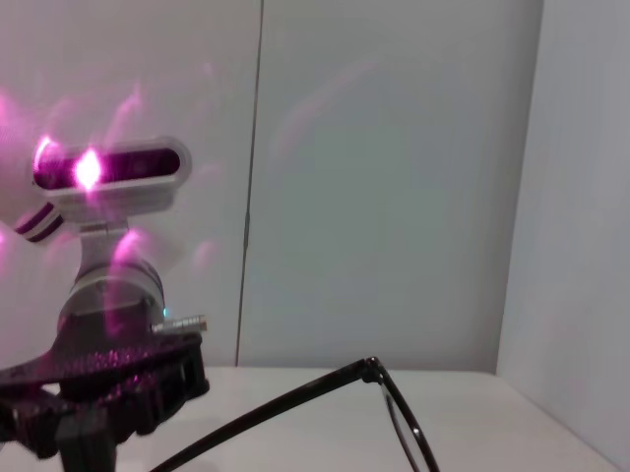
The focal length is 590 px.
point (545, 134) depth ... 30.7 inches
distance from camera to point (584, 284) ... 27.2 inches
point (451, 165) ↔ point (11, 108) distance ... 21.6 inches
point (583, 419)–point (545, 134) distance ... 14.0 inches
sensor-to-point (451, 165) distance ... 32.2 inches
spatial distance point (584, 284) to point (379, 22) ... 15.8 inches
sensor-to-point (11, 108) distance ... 27.0 inches
